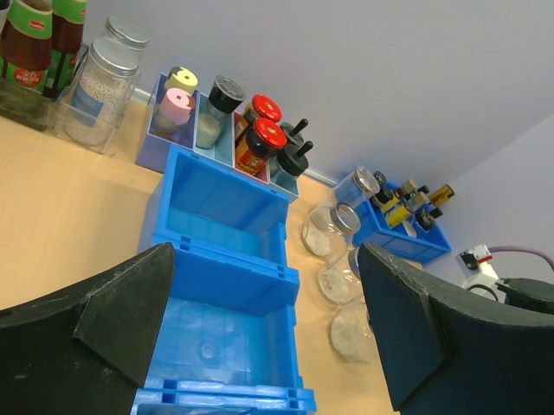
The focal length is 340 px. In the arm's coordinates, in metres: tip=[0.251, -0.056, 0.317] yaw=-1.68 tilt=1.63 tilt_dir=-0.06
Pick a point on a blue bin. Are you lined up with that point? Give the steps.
Blue bin: pixel (206, 203)
Spot straight below the gripper: (88, 404)
Error right in the image ≈ 0.062 m
Error up in the image ≈ 0.288 m
Image right, in the arm's axes = (cos(yaw), sin(yaw)) = (cos(-1.68), sin(-1.68)) = (-0.109, -0.994)
Image up, in the arm's axes = (-sin(yaw), cos(yaw)) = (0.994, -0.109)
Move = error right × image right + error up × image up = 0.062 × (-0.109, -0.994) + 0.288 × (0.994, -0.109) = (0.280, -0.093) m
Target = tip + move = (0.251, -0.056) + (0.280, -0.093) = (0.531, -0.149) m
Distance to move = √(0.280² + (-0.093)²) = 0.295 m
Lined up (within 0.02 m)? 0.295 ≥ 0.02, so no
